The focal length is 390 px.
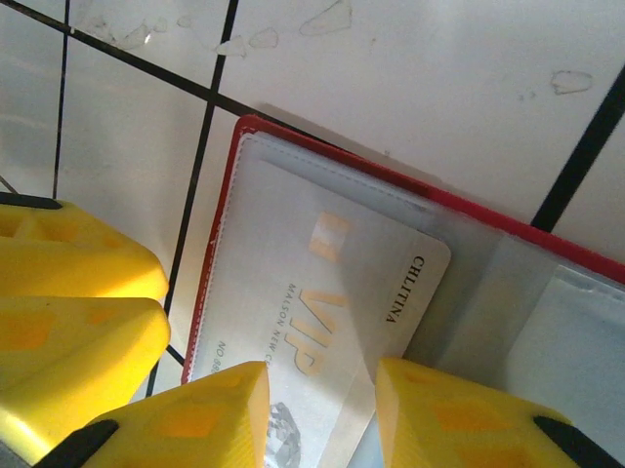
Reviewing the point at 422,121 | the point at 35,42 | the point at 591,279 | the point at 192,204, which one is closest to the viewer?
the point at 591,279

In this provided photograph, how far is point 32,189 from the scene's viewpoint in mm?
211

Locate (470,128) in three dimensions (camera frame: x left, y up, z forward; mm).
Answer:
(-33, 23, 80)

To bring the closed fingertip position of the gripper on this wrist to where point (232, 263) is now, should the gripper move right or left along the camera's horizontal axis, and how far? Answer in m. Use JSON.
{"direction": "left", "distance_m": 0.025}

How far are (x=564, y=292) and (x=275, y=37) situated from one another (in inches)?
3.64

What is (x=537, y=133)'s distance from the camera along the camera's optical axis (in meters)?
0.074

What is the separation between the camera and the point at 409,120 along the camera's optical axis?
0.287ft

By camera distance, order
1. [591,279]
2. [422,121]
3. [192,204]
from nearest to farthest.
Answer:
[591,279], [422,121], [192,204]

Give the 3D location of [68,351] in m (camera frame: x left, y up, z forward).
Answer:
(0.048, -0.023, 0.076)

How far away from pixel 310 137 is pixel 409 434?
72mm

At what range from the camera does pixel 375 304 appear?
0.087 metres

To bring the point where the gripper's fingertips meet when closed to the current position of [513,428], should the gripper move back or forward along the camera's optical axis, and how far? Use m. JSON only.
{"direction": "back", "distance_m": 0.033}

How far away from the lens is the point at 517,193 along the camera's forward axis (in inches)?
3.04

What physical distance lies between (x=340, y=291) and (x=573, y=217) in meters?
0.050

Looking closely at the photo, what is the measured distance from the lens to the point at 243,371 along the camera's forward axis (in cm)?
8.2

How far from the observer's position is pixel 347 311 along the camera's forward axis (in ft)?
0.300

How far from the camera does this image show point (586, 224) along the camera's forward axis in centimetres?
7.1

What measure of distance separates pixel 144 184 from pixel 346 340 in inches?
4.09

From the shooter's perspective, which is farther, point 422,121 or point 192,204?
point 192,204

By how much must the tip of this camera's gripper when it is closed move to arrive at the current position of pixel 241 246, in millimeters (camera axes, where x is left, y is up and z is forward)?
(22, 32, 16)

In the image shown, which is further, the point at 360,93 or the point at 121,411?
the point at 360,93

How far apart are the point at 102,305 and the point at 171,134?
0.236 ft

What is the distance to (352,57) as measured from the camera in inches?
3.67

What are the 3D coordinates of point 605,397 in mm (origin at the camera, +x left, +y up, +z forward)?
(-50, -27, 65)

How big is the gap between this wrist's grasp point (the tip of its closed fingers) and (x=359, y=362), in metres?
0.011

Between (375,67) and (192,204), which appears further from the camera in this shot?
(192,204)

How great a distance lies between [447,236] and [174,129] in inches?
4.03
